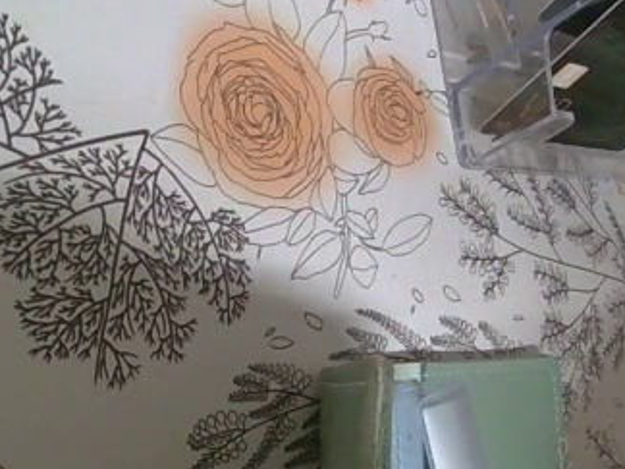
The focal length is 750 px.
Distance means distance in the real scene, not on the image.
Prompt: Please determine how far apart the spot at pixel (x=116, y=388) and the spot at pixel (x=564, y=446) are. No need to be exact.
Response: About 13 centimetres

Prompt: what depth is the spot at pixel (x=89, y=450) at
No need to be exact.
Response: About 13 centimetres

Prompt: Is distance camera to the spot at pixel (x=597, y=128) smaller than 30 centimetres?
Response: Yes

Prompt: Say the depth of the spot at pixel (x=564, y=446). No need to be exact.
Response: About 21 centimetres

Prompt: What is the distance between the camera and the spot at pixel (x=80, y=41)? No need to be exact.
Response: About 14 centimetres

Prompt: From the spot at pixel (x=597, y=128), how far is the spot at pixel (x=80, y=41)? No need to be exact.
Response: About 16 centimetres

